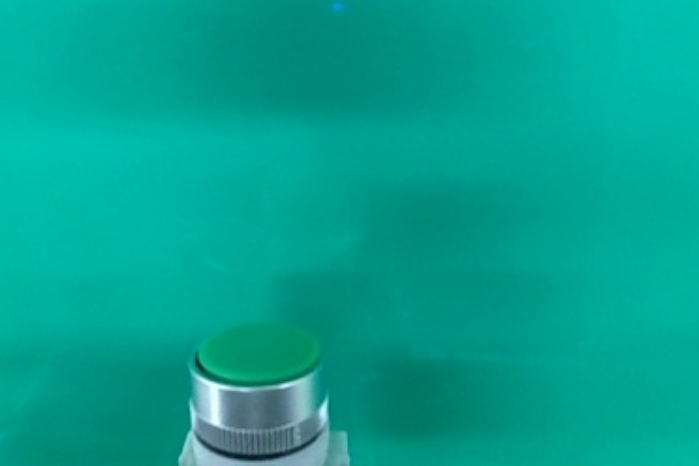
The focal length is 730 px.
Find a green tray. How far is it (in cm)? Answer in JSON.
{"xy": [495, 85], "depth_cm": 17.3}
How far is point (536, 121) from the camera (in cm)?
17.6
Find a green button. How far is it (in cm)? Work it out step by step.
Location: (252, 354)
Endpoints: (198, 355), (320, 355)
Size in the image = 320 - 198 = 122 px
Real size ≈ 2.4 cm
Depth = focal length × real size / size in the image = 730 × 2.4 / 122 = 14.4 cm
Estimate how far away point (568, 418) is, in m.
0.21
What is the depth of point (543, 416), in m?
0.21
